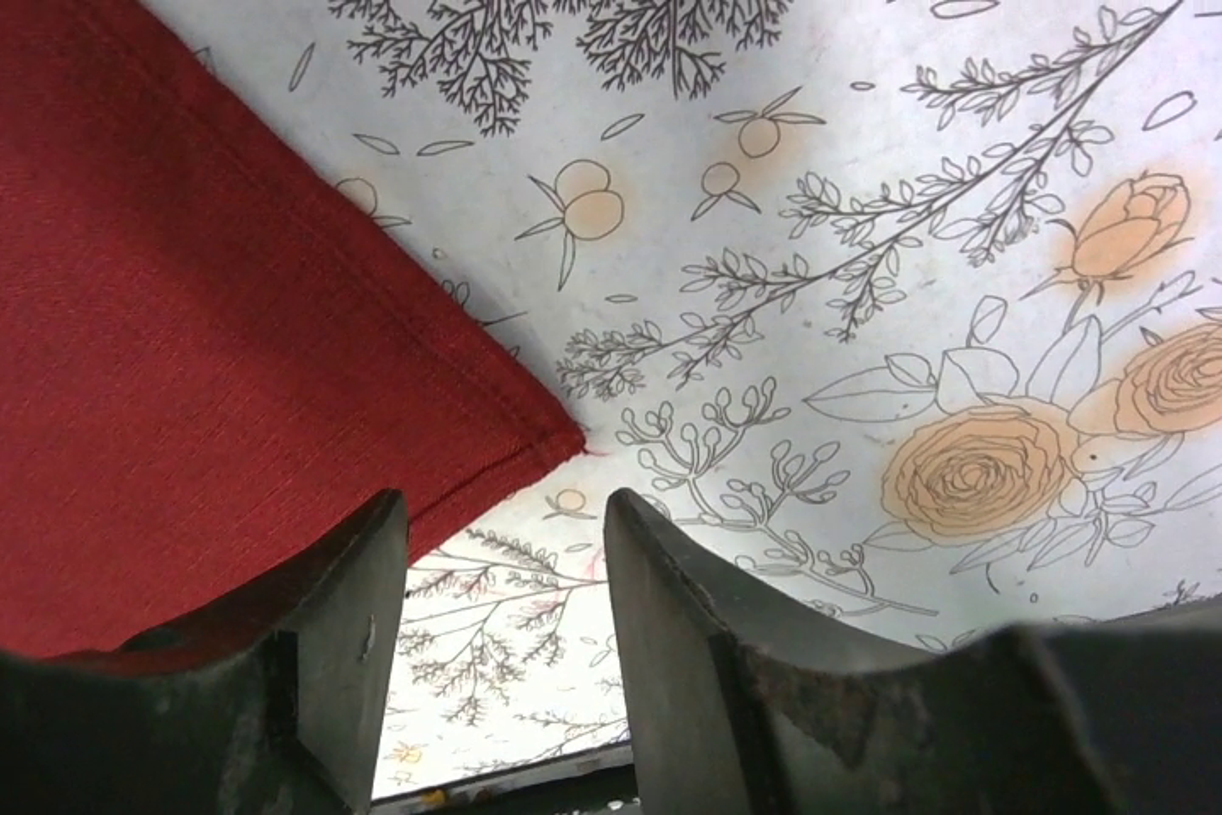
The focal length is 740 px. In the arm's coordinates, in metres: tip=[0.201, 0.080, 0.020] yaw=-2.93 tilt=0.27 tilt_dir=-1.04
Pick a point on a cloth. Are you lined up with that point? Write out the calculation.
Cloth: at (129, 357)
Spot straight below the gripper: (512, 458)
Gap right in the image ~ -0.084 m
Gap up in the image ~ 0.020 m
Image right, in the arm's axes = (cos(yaw), sin(yaw)) = (cos(-2.93), sin(-2.93)) = (-0.978, -0.210)
Image up, in the arm's axes = (-sin(yaw), cos(yaw)) = (0.210, -0.978)
Move = gap right * image right + gap up * image up = -0.084 * (-0.978, -0.210) + 0.020 * (0.210, -0.978) = (0.086, -0.002) m
Target = tip + move = (0.201, 0.080) + (0.086, -0.002) = (0.287, 0.078) m
Length of the move = sqrt(0.086**2 + (-0.002)**2) = 0.086 m
Lined up (within 0.02 m)? 0.086 >= 0.02, so no
